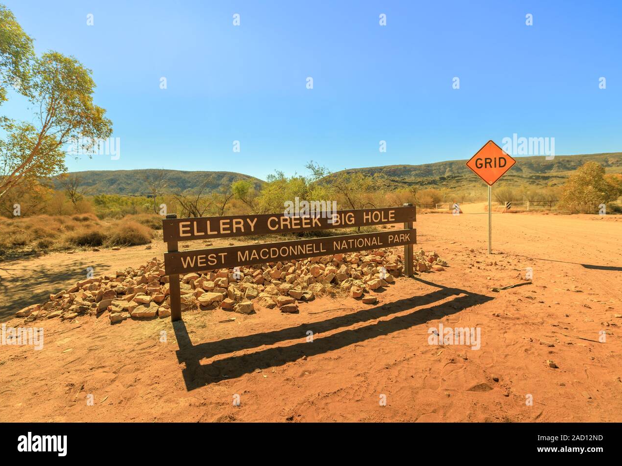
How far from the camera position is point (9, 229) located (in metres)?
13.6

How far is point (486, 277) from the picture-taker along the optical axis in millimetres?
6318

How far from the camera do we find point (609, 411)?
7.57ft

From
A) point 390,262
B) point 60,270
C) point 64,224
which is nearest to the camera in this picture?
point 390,262

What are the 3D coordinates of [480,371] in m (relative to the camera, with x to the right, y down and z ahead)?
(1.68, 1.37, 2.94)

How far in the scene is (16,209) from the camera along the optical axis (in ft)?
55.2

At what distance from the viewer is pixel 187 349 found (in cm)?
353

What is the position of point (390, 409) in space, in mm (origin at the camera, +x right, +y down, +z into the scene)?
(646, 1431, 2408)

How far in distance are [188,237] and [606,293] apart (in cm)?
682

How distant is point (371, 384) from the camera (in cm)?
276

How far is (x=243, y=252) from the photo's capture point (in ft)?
14.7

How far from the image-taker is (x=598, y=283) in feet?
18.0

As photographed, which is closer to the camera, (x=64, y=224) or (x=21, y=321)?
(x=21, y=321)

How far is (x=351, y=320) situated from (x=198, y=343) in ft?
6.87

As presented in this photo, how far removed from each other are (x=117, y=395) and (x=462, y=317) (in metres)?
4.33

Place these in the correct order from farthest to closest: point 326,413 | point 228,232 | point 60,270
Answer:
point 60,270 → point 228,232 → point 326,413

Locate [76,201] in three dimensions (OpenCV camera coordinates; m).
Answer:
(-20.65, -2.82, 26.04)

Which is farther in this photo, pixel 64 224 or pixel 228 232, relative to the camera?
pixel 64 224

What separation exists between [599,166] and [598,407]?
24567 mm

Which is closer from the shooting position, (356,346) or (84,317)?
(356,346)

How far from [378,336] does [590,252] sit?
7.86 meters

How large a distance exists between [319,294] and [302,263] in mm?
1386

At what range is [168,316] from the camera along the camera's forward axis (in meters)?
4.49
